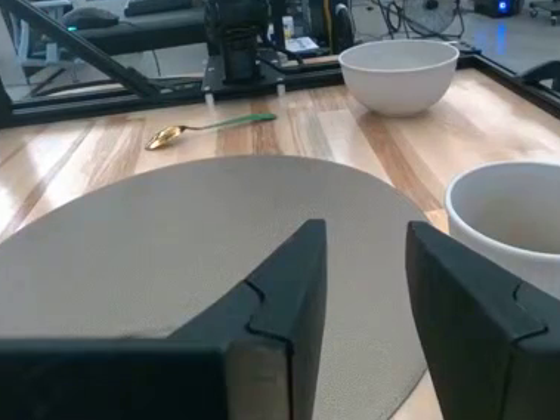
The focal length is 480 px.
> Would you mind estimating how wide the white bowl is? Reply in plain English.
About 5.3 inches.
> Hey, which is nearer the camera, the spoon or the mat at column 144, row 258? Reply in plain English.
The closer one is the mat.
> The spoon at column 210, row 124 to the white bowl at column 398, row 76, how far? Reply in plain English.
roughly 10.0 inches
